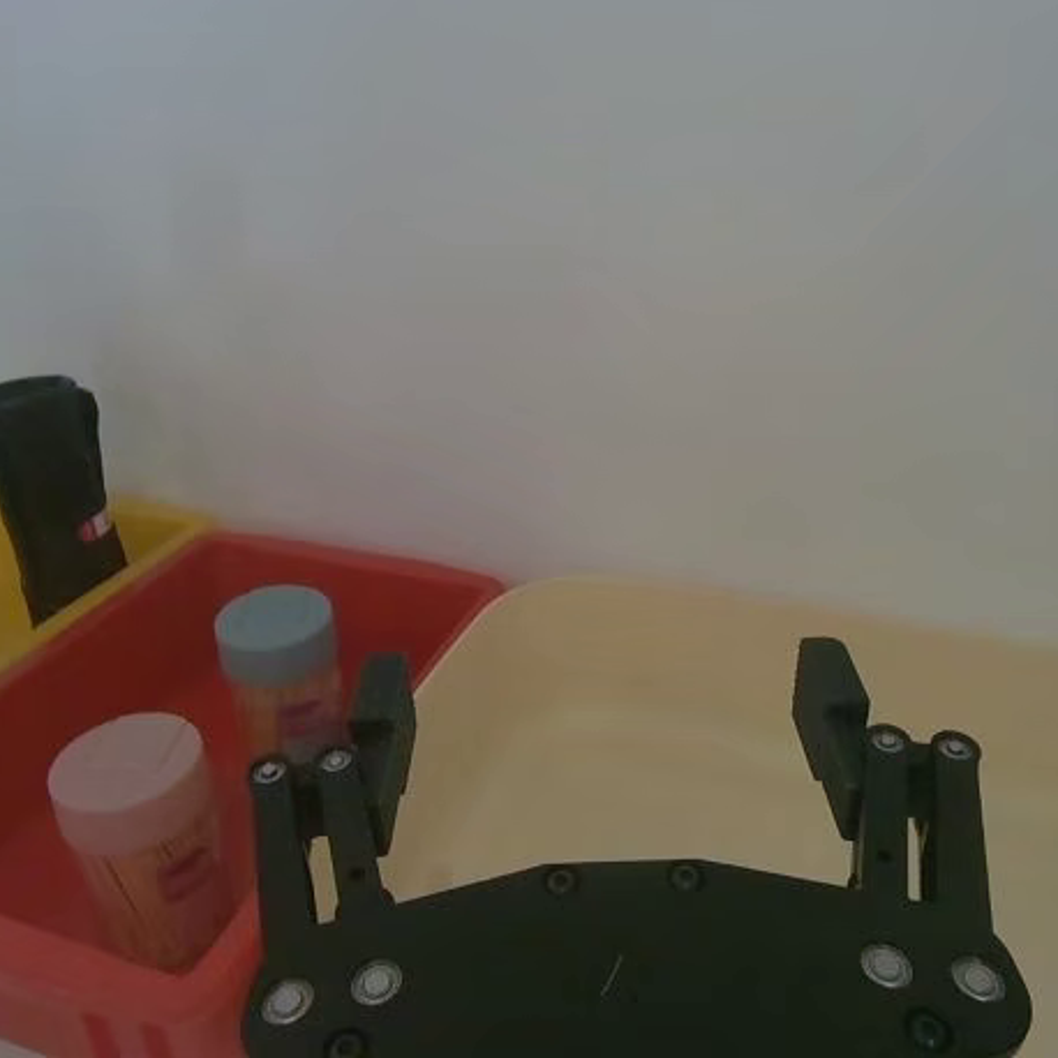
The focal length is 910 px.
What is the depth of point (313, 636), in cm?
38.0
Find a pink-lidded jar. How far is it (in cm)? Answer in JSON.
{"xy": [130, 786], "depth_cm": 29.9}
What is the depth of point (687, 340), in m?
0.388
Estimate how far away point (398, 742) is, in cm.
15.7
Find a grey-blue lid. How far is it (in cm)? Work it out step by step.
Location: (273, 631)
Endpoints: (217, 648), (333, 624)
Size in the image = √((333 - 217)² + (648 - 624)²) = 118 px
Physical size ≈ 4.7 cm
Depth = focal length · physical size / size in the image = 910 · 4.7 / 118 = 36.2 cm
